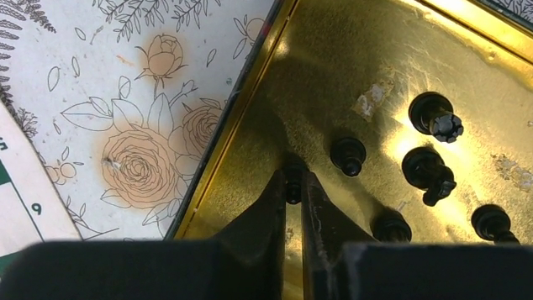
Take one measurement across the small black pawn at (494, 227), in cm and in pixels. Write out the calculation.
Physical size ≈ 1.5 cm
Opposite edges: (477, 234), (510, 221)
Size in the image = √((510 - 477)² + (234 - 221)²) = 35 px
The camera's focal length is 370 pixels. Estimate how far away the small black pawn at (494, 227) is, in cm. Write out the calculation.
Depth = focal length · physical size / size in the image = 370 · 1.5 / 35 = 15.9 cm
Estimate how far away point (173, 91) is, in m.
0.167
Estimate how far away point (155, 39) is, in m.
0.161
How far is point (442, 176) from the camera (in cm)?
13.7
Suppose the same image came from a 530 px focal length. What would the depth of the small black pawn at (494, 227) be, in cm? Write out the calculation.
Depth = focal length · physical size / size in the image = 530 · 1.5 / 35 = 22.7 cm
